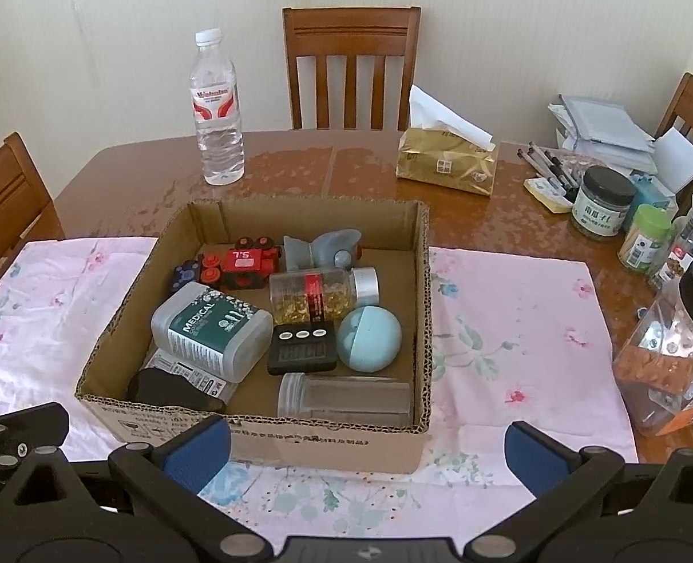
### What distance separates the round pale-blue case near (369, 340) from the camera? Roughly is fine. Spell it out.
thirty-three centimetres

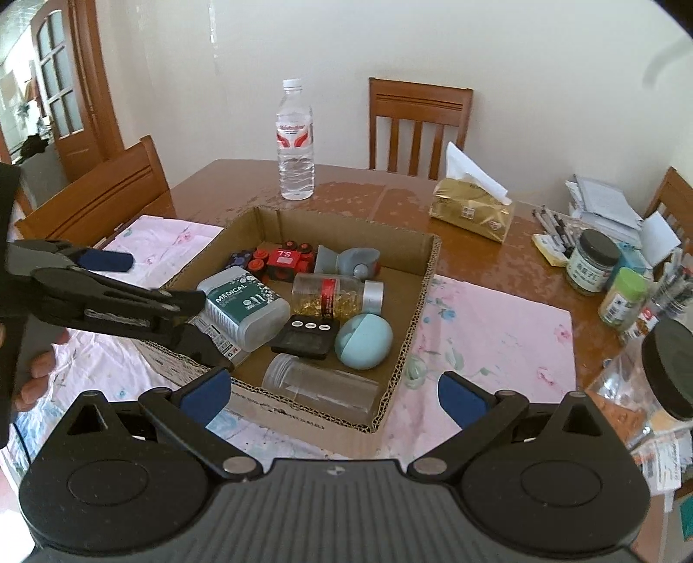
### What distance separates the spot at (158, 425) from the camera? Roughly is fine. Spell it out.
seven centimetres

